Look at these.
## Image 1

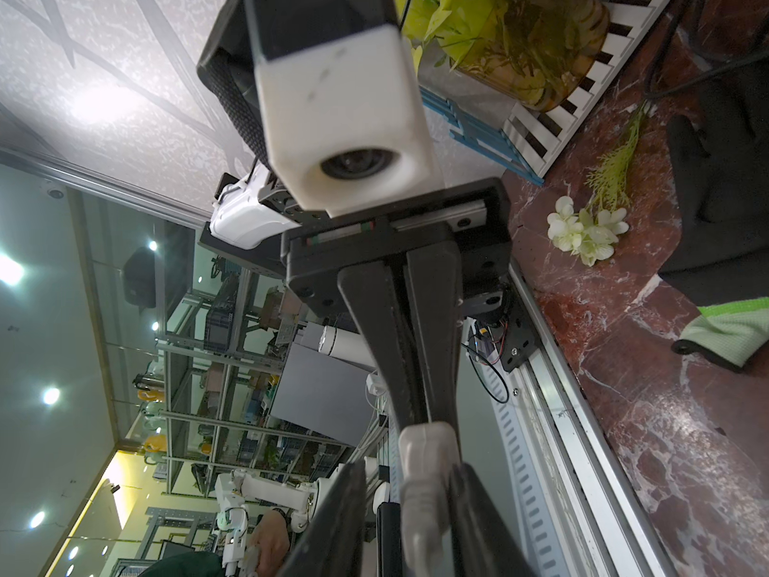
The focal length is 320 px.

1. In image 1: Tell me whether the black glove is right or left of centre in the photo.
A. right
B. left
A.
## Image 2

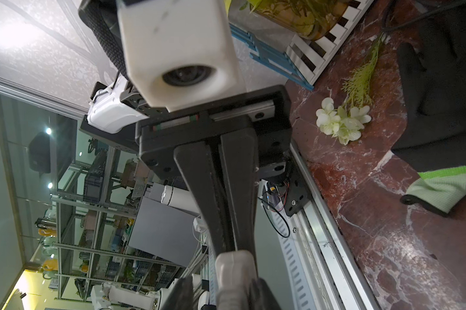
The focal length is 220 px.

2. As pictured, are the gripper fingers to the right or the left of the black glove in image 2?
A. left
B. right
A.
